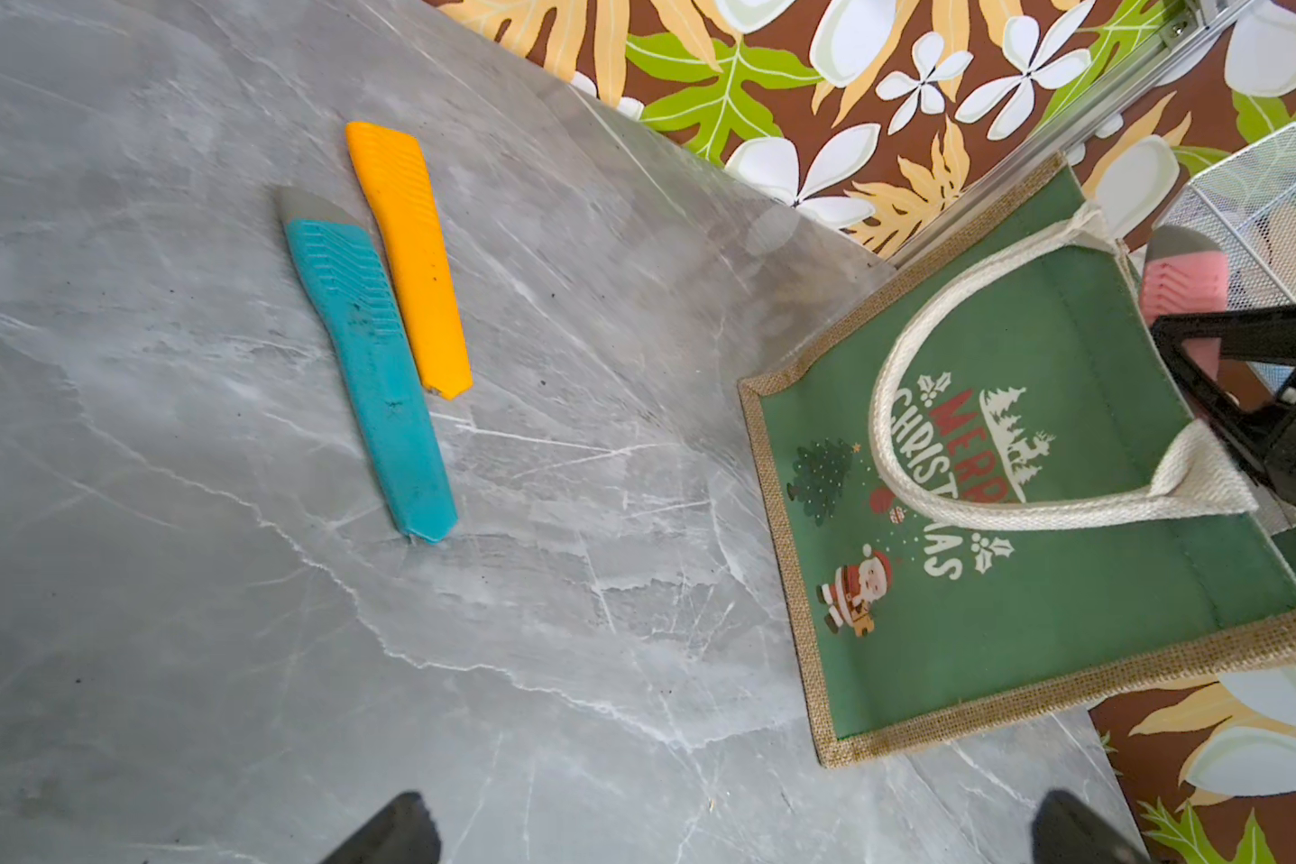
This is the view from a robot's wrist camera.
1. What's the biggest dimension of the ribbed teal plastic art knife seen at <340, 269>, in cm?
~16.0 centimeters
